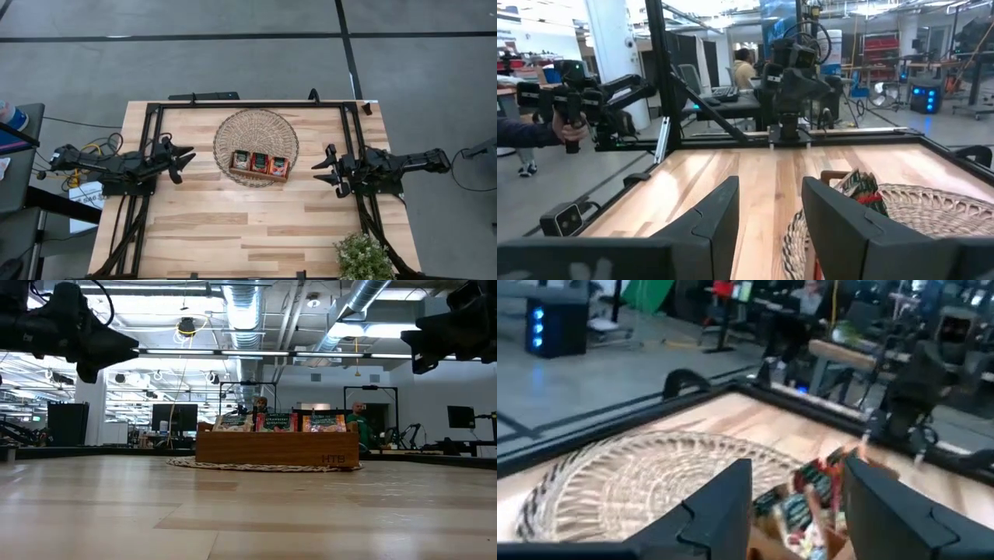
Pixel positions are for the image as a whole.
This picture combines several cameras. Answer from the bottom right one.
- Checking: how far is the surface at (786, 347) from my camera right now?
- approx. 12.0 feet
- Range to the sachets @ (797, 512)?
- approx. 1.0 feet
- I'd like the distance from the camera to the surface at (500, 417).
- approx. 7.1 feet
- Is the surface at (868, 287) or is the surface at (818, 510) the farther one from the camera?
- the surface at (868, 287)
